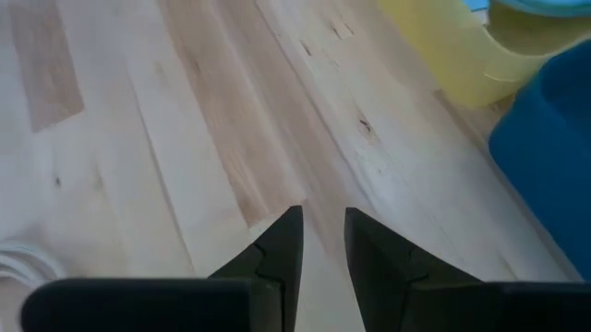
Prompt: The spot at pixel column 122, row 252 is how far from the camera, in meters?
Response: roughly 0.205 meters

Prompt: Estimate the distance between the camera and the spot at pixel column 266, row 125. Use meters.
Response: roughly 0.219 meters

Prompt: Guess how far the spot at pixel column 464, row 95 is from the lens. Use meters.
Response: roughly 0.197 meters

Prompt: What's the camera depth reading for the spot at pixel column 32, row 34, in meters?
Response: roughly 0.274 meters

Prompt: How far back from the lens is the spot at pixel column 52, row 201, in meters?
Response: roughly 0.223 meters

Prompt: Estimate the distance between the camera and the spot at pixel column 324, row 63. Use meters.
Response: roughly 0.228 meters

